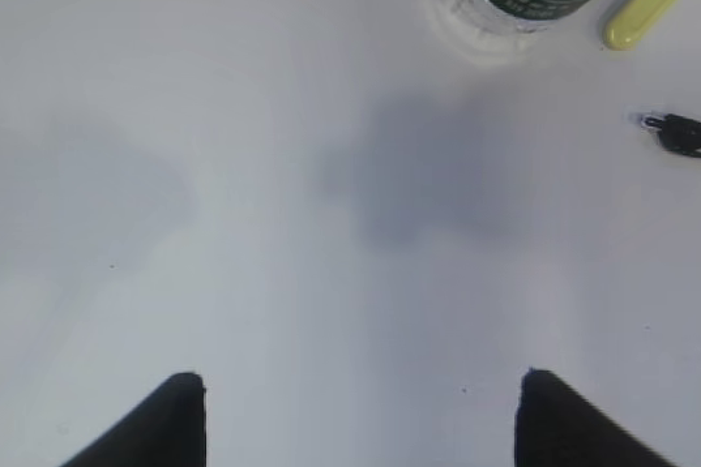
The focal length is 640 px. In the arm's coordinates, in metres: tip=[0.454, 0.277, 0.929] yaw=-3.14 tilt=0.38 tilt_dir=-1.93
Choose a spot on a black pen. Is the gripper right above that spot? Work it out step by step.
Black pen: at (683, 136)
Where the gripper would land: (305, 317)
Error right in the picture ≈ 0.168 m
Error up in the picture ≈ 0.082 m
Picture right, in the arm's axes = (cos(yaw), sin(yaw)) = (cos(-3.14), sin(-3.14)) = (-1.000, -0.002)
Picture up, in the arm's axes = (-sin(yaw), cos(yaw)) = (0.002, -1.000)
Move = error right × picture right + error up × picture up = 0.168 × (-1.000, -0.002) + 0.082 × (0.002, -1.000) = (-0.168, -0.082) m
Target = tip + move = (0.454, 0.277) + (-0.168, -0.082) = (0.286, 0.195) m
Distance to move = √((-0.168)² + (-0.082)²) = 0.187 m
Lined up (within 0.02 m)? 0.187 ≥ 0.02, so no
